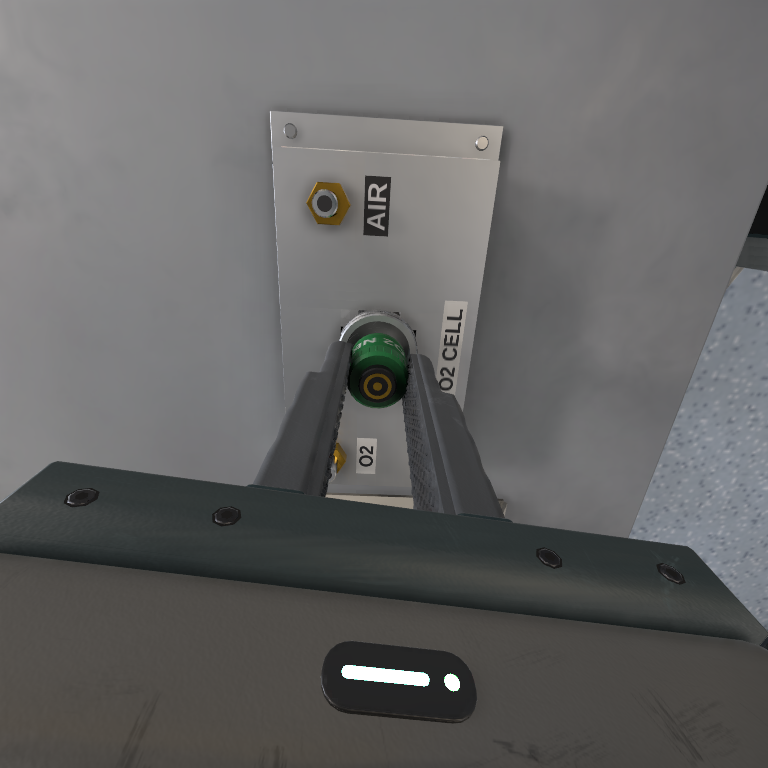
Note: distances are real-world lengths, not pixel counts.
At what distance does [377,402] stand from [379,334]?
42 mm

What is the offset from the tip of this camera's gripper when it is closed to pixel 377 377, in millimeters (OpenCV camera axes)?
(0, 5, -23)

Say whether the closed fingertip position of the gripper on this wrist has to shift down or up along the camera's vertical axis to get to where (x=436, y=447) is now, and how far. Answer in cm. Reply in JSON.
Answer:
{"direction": "down", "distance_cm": 2.7}

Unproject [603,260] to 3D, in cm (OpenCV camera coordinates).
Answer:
(15.2, -8.6, 27.7)

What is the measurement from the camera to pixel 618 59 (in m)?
0.231

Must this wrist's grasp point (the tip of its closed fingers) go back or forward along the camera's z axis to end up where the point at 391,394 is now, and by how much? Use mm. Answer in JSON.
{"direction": "back", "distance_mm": 20}

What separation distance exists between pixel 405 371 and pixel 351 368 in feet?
0.084

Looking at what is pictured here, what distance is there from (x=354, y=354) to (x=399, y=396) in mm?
30

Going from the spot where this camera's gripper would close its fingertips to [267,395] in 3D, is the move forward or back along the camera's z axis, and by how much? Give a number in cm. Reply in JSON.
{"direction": "forward", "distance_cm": 10.7}

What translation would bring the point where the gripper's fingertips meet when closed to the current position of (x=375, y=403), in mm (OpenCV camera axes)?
(-1, 17, -12)

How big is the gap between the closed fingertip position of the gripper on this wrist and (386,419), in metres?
0.056

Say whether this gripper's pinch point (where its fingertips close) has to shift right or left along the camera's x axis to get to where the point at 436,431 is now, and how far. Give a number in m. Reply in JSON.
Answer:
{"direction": "right", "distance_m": 0.021}

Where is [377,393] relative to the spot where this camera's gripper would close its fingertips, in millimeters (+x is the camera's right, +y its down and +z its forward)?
(0, 12, -20)

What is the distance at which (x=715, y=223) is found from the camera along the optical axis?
0.879ft

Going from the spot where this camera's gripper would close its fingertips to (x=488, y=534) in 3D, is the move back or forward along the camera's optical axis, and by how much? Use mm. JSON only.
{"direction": "back", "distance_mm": 132}

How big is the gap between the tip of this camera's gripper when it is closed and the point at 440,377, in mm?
52

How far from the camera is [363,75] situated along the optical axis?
23.3cm

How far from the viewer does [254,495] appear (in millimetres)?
75

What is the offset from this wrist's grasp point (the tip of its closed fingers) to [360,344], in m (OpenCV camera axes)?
(-0.009, -0.013, -0.004)

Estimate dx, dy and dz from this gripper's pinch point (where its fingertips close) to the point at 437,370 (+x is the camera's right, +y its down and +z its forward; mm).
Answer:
(36, -1, 33)
